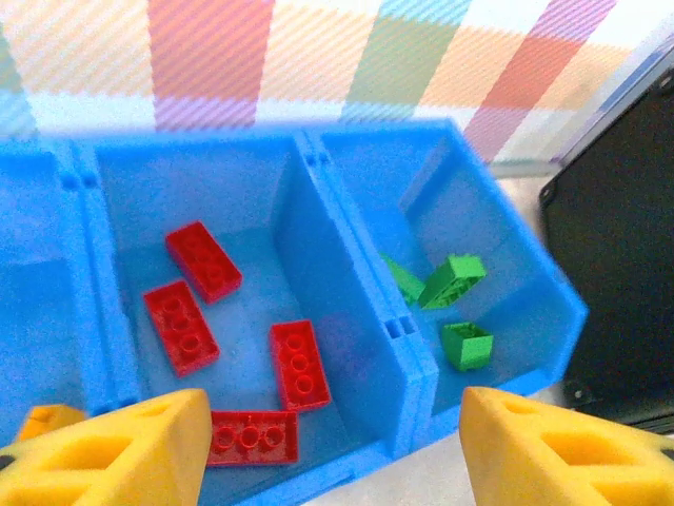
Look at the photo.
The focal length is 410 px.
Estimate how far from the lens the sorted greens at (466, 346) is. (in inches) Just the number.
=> 13.8
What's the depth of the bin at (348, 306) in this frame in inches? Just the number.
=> 10.9
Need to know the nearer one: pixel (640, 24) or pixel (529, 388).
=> pixel (529, 388)
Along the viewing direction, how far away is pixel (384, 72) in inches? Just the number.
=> 15.5
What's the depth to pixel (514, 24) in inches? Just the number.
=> 15.5
